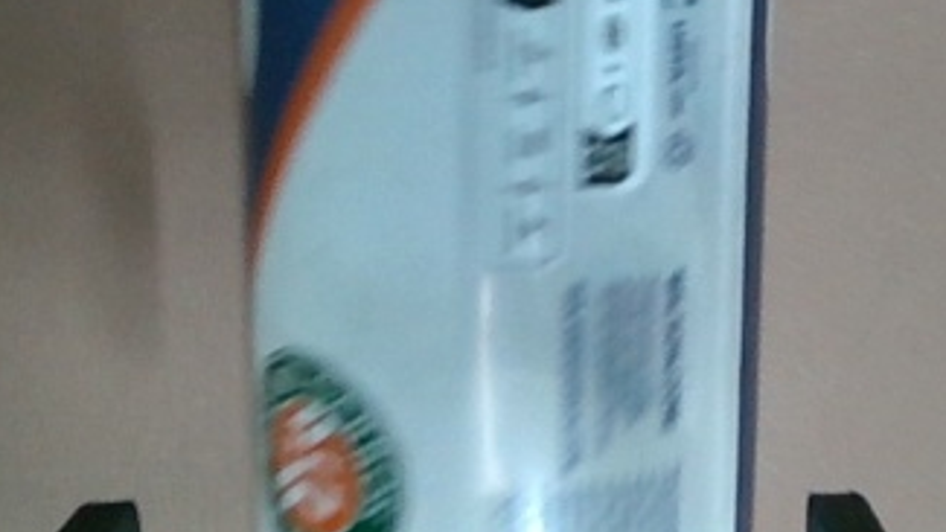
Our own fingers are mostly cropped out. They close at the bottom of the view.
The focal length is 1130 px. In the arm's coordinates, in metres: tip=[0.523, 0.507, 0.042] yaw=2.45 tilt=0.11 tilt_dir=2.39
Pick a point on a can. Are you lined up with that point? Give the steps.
Can: at (502, 248)
Where the gripper would land: (477, 515)
Offset right in the image ≈ 0.002 m
Offset up in the image ≈ 0.047 m
Image right, in the arm's axes = (cos(yaw), sin(yaw)) = (cos(2.45), sin(2.45)) = (-0.770, 0.638)
Image up, in the arm's axes = (-sin(yaw), cos(yaw)) = (-0.638, -0.770)
Move = offset right × image right + offset up × image up = 0.002 × (-0.770, 0.638) + 0.047 × (-0.638, -0.770) = (-0.032, -0.035) m
New position = tip + move = (0.523, 0.507) + (-0.032, -0.035) = (0.491, 0.472) m
Distance to move = √((-0.032)² + (-0.035)²) = 0.047 m
Lined up (within 0.02 m)? 0.047 ≥ 0.02, so no
